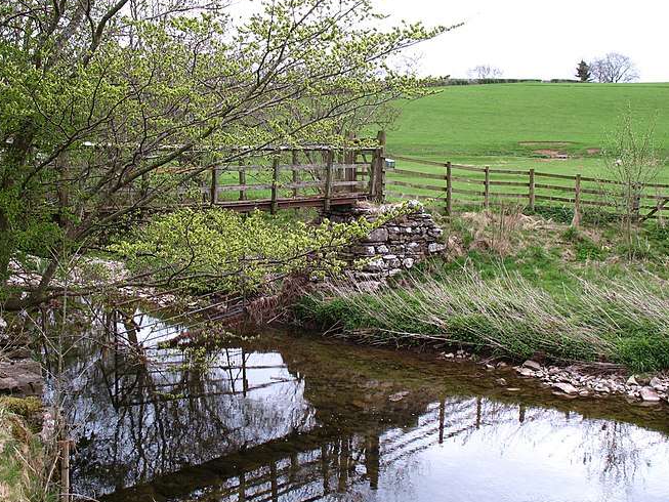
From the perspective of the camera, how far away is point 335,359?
14315 mm

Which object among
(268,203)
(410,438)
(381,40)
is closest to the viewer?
(381,40)

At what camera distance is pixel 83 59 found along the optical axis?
27.5ft

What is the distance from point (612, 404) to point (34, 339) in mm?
9191

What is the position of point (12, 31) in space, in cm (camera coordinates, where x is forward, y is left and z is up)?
(908, 429, 293)

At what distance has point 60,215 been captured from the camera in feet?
32.2

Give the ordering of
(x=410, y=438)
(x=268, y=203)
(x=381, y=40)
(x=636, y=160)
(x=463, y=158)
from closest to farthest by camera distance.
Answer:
(x=381, y=40) → (x=410, y=438) → (x=268, y=203) → (x=636, y=160) → (x=463, y=158)

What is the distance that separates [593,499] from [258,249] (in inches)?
206

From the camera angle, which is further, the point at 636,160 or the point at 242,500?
the point at 636,160

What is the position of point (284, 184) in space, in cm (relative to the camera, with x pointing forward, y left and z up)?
(1347, 98, 128)

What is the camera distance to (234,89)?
901cm

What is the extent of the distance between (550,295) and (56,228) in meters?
10.4

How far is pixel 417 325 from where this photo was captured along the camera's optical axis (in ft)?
49.0

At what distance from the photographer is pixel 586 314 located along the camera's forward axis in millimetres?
13900

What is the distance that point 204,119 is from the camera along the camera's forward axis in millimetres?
8103

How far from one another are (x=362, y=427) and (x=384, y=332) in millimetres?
4563

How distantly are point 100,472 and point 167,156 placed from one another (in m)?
4.16

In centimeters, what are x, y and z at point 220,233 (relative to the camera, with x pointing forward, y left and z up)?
(959, 158, 25)

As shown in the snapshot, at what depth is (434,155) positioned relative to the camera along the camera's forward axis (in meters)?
36.3

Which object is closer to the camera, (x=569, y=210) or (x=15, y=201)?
(x=15, y=201)

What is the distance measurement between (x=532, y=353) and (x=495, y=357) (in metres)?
0.70

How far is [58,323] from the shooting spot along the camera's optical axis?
12582 mm

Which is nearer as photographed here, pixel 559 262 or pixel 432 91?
pixel 432 91
